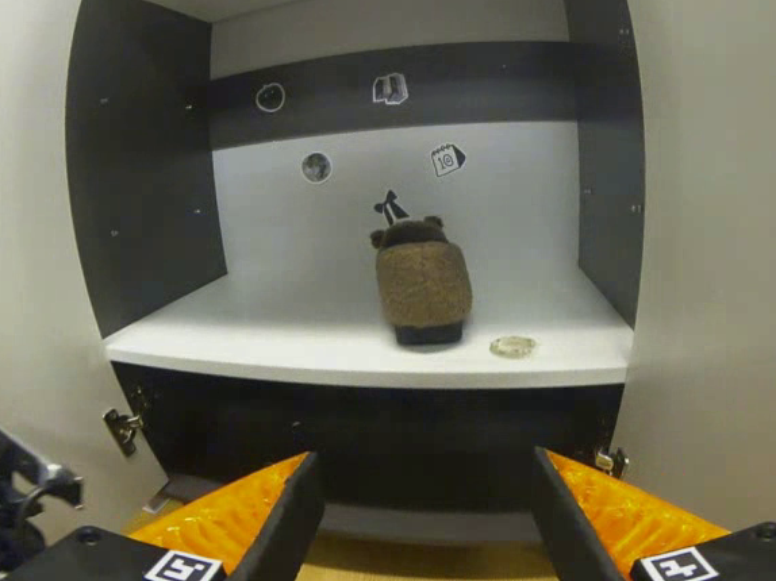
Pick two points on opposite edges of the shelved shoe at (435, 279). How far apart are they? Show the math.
Actual size ≈ 6.6 cm
Opposite edges: (377, 287), (468, 275)
Size in the image = √((468 − 377)² + (287 − 275)²) = 92 px
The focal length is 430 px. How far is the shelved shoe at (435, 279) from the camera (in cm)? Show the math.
Distance = focal length × actual size / size in the image = 430 × 6.6 / 92 = 30.8 cm
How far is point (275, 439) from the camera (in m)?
0.478
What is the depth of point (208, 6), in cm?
40.9
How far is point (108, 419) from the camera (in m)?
0.315
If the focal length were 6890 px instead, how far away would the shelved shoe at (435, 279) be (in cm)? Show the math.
Distance = focal length × actual size / size in the image = 6890 × 6.6 / 92 = 494.3 cm
